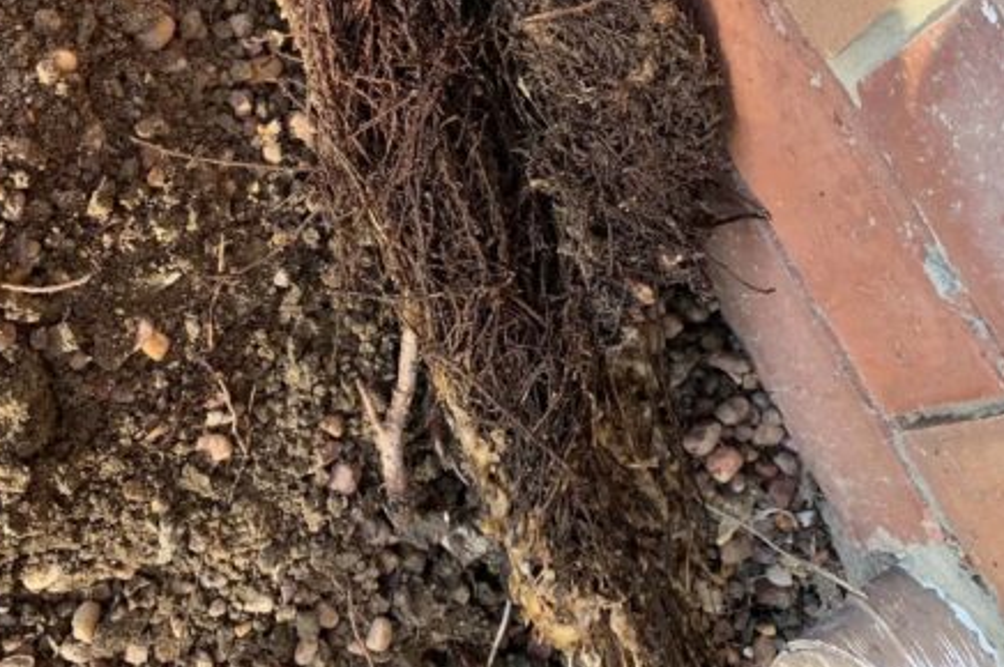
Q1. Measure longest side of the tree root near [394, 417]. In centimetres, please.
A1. Approx. 5.7 cm

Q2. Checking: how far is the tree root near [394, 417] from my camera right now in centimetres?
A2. Approx. 68.9 cm

